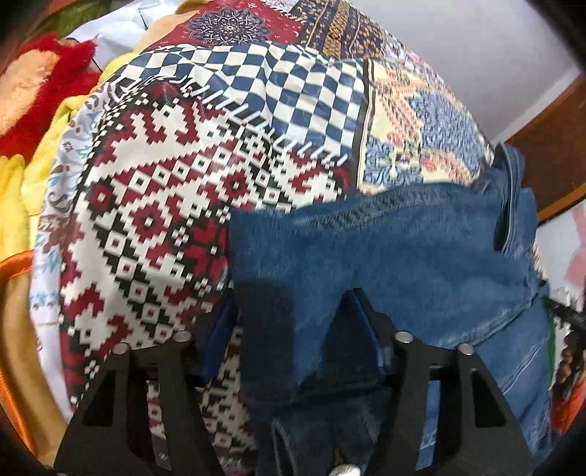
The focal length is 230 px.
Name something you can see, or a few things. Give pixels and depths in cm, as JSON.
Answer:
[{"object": "jacket", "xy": [385, 253], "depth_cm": 11.9}, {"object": "spread", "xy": [165, 205], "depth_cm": 10.5}]

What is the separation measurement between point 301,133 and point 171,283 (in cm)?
13.5

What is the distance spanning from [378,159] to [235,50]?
5.89 inches

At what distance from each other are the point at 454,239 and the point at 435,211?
0.024 meters

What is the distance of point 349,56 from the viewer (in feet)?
0.788

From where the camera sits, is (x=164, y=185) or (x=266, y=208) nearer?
(x=164, y=185)

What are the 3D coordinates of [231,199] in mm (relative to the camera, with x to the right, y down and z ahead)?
(-38, -22, 133)

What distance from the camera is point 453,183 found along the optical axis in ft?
0.469

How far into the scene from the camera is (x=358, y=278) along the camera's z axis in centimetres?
11.3

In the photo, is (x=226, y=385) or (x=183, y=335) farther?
(x=226, y=385)

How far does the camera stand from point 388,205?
13.4 cm

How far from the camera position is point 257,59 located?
135mm

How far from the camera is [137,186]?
0.091 meters

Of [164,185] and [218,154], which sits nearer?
[164,185]

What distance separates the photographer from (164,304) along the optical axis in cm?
10.3

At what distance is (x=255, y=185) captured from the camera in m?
0.140

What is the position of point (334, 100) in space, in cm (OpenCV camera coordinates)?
(3.5, -11.3, 16.2)
